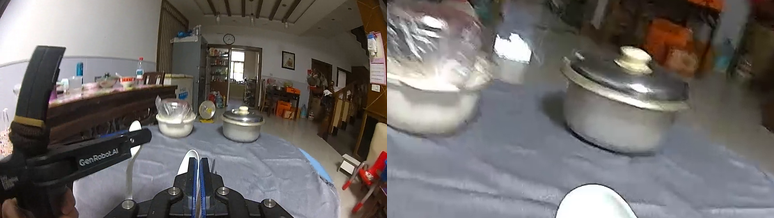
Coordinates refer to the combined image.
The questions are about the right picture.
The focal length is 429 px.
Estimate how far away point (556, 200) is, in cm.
46.7
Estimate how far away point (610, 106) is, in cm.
60.1
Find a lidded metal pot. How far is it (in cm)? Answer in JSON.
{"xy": [621, 100], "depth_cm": 58.2}
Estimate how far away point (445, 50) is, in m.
0.478
